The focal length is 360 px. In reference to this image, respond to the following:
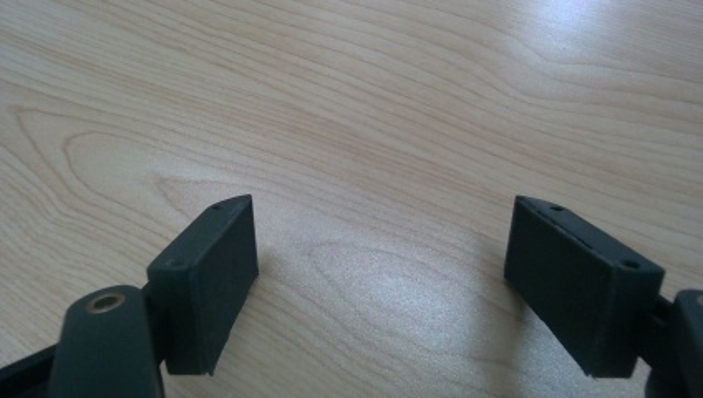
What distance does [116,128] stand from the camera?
0.132 meters

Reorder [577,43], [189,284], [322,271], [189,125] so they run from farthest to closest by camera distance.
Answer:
[577,43]
[189,125]
[322,271]
[189,284]

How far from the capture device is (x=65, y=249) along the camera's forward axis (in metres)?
0.108

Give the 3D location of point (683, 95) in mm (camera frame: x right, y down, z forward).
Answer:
(132, -41, 142)

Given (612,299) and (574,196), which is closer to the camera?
(612,299)

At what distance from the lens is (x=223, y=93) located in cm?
14.1

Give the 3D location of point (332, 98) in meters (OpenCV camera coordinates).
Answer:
(-0.007, -0.039, 0.140)

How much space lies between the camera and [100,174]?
0.122 metres

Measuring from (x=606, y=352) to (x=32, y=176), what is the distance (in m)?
0.168

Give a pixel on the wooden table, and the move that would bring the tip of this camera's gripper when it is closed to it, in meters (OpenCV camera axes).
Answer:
(373, 106), offset (0.000, -0.042, 0.025)

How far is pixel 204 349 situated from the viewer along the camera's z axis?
6.5 centimetres

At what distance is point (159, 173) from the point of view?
0.400ft

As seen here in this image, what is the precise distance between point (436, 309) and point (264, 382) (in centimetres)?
4.9

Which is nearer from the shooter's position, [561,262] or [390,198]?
[561,262]

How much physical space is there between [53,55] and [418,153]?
160mm

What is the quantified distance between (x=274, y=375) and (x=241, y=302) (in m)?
0.023

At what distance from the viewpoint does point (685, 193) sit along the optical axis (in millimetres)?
119

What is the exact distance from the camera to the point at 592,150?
5.04 inches
